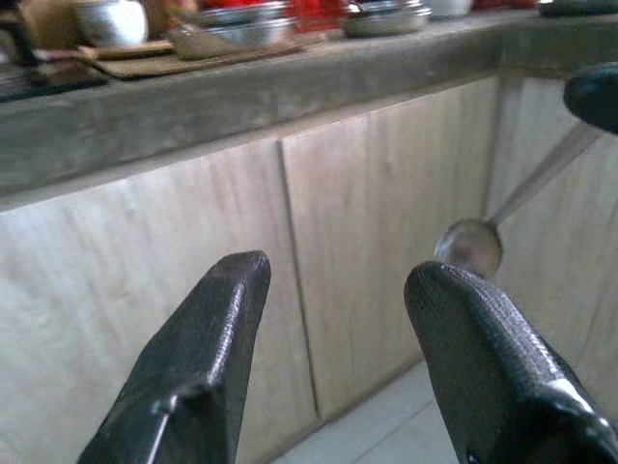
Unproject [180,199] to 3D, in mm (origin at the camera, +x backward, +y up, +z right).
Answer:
(-487, 41, -164)

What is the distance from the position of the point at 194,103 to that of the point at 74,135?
128 mm

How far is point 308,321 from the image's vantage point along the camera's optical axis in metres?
0.72

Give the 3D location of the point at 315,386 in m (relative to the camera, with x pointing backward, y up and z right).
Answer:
(-0.822, -0.320, 0.006)

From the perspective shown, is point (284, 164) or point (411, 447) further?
point (411, 447)

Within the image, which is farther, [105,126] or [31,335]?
[31,335]

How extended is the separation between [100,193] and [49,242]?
7.6 centimetres

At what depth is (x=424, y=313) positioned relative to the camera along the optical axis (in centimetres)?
9.3

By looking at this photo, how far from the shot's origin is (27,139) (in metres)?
0.38

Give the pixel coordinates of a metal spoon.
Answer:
[467,247]

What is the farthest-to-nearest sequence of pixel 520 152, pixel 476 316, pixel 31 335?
pixel 520 152, pixel 31 335, pixel 476 316

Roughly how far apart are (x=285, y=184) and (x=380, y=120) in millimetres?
186

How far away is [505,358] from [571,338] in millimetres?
993

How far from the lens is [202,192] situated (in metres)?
0.50

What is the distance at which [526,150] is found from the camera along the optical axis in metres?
0.78

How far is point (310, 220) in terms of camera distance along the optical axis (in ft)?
2.02

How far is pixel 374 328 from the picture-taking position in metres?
0.84

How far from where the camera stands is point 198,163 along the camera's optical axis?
1.581ft
